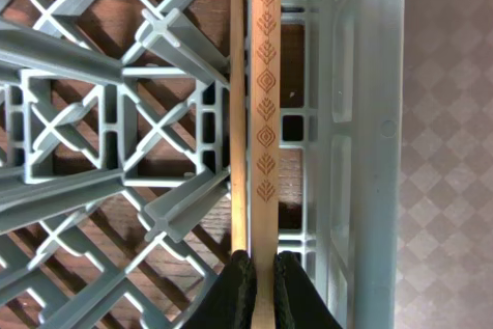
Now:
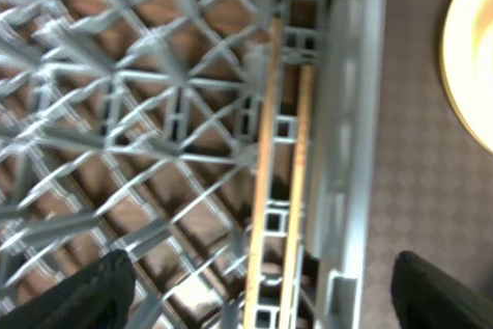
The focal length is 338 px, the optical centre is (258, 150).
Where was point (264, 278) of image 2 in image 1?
out of view
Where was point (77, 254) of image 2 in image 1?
[25, 312]
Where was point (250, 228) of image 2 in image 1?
hidden
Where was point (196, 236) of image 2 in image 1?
[168, 280]
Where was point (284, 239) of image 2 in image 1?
hidden
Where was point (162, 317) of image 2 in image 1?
out of view
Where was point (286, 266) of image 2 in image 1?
hidden
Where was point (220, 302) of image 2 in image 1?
out of view
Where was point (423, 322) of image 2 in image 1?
on the gripper
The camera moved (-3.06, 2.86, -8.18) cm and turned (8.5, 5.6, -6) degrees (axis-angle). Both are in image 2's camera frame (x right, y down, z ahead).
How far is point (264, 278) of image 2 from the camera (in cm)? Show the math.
Same point in image 1: out of view, so can't triangulate
Depth by eye ≈ 23.5 cm
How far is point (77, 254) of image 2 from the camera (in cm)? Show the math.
Same point in image 1: (25, 312)
Lens distortion: small
Without the rotation = (25, 312) rotated by (-8.5, -5.6, 6) degrees = (-74, 364)
Shift in x = -74 − 77 = -151 px
Pixels from centre = -74 − 258 = -332 px
Depth = (focal length × move right − pixels from centre × move ahead) ÷ shift = (338 × (-3.06) − (-332) × (-8.18)) ÷ (-151) = (-1034.28 − 2715.76) ÷ (-151) = -3750.04 ÷ (-151) = 24.8 cm
